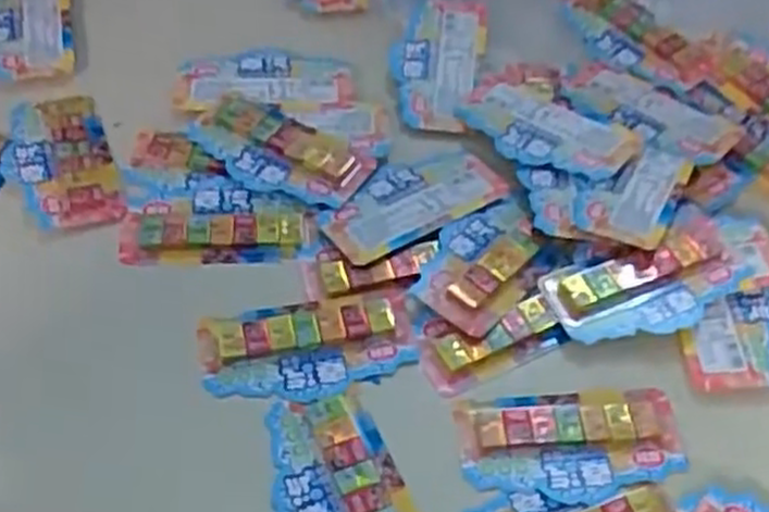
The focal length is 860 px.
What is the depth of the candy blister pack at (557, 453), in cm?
56.0
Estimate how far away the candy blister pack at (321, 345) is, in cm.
59.1
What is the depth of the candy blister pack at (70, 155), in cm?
67.0
